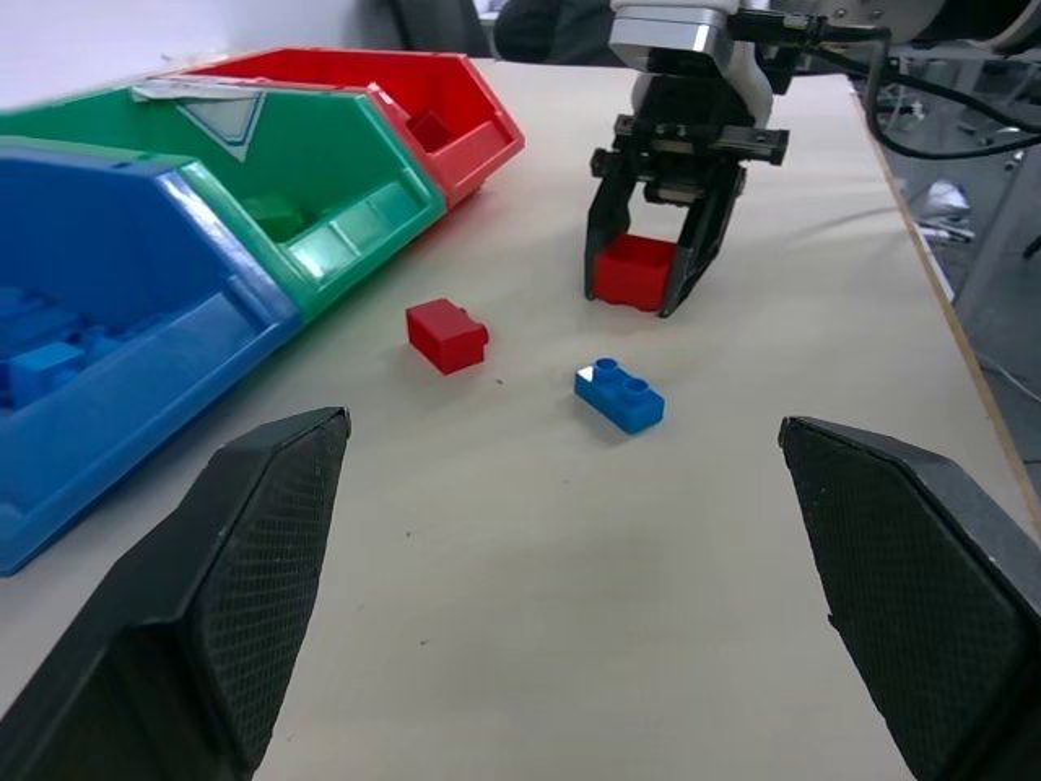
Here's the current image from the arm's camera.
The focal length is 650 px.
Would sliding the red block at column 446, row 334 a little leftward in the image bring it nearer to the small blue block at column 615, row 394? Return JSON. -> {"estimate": "no"}
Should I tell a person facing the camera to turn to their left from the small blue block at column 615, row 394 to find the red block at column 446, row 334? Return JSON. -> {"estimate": "no"}
